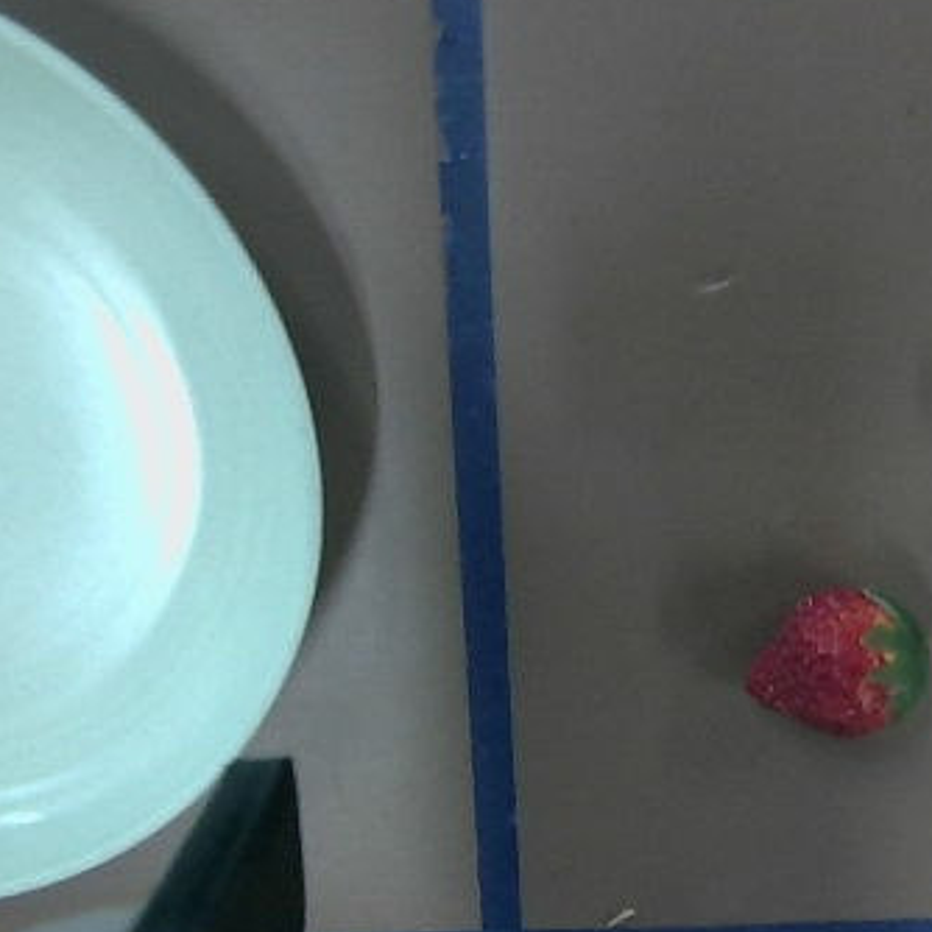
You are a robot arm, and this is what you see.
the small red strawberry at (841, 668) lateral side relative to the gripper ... right
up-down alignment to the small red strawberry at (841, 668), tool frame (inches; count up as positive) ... -1
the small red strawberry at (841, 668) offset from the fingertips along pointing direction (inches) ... 4
